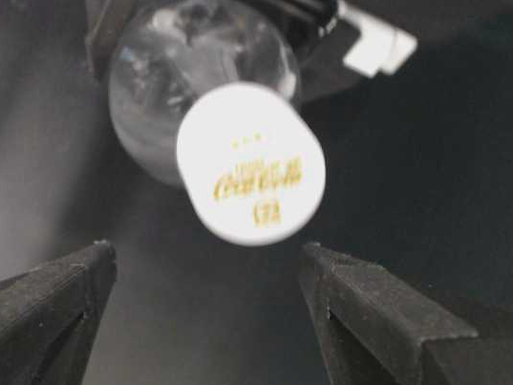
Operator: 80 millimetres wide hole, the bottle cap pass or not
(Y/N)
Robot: Y
